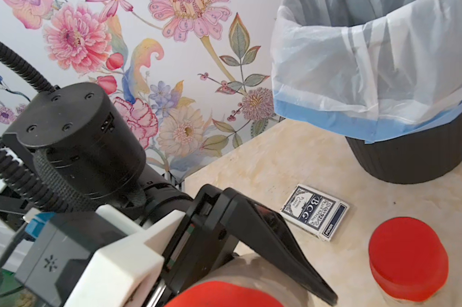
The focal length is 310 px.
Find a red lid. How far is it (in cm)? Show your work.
Position in the image: (406, 250)
Edges: (374, 278), (440, 241)
Size in the image = √((440 − 374)² + (278 − 241)²) = 76 px
Physical size ≈ 6.7 cm
Distance from the camera = focal length × physical size / size in the image = 310 × 6.7 / 76 = 27.3 cm
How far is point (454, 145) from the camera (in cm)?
41.1
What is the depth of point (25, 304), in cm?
69.8
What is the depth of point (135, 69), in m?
0.63
